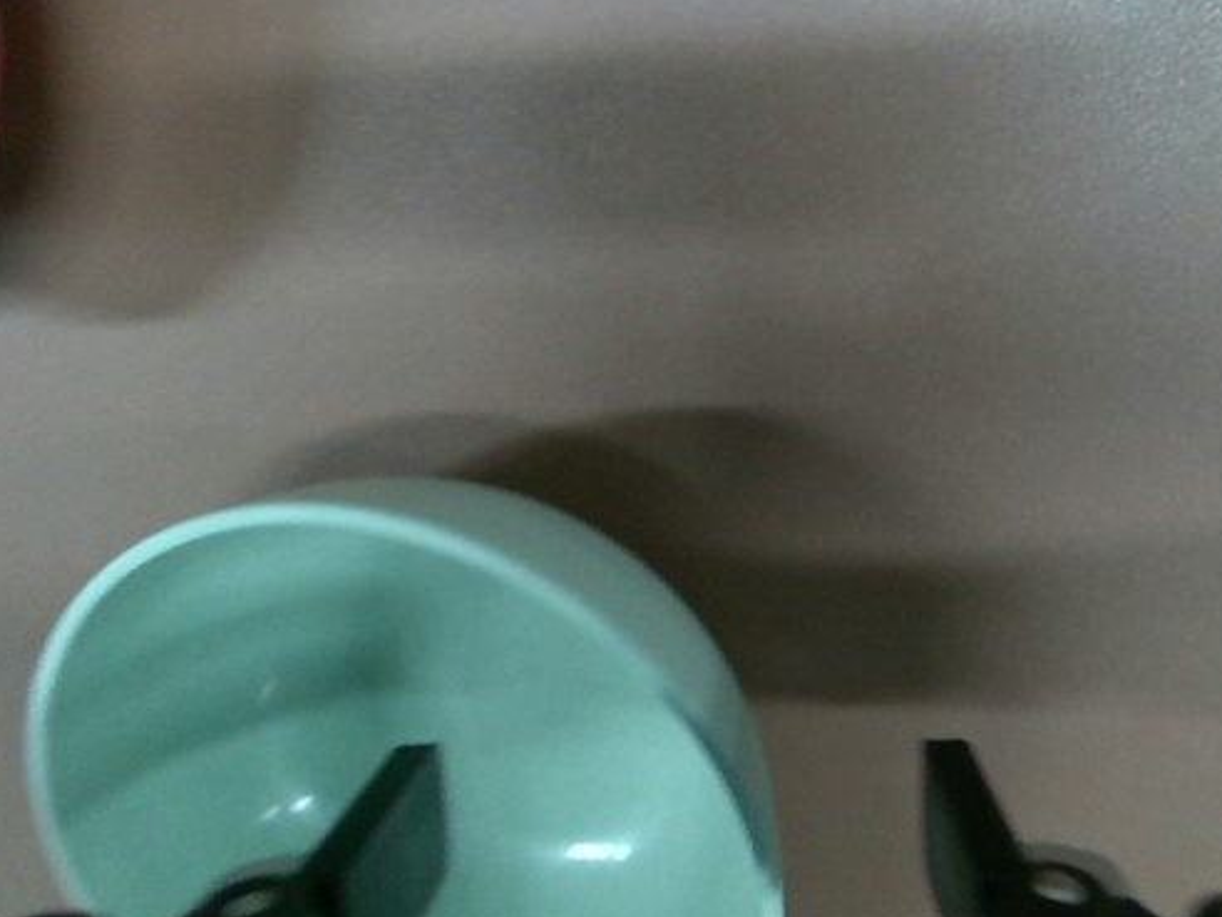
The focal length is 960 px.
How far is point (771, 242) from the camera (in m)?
0.17
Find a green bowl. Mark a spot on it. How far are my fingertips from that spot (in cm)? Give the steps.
Where the fingertips would meet: pixel (685, 766), depth ≈ 16.4 cm
Green bowl: pixel (346, 689), depth ≈ 21.2 cm
Ahead = object depth - fingertip depth = 21.2 - 16.4 = 4.8 cm
Right of the fingertips ≈ -7.9 cm
Down from the fingertips ≈ 0.1 cm
Total distance = √(ahead² + right² + down²) = √(4.8² + (-7.9)² + 0.1²) = 9.2 cm
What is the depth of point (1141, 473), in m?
0.17
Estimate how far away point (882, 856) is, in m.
0.21
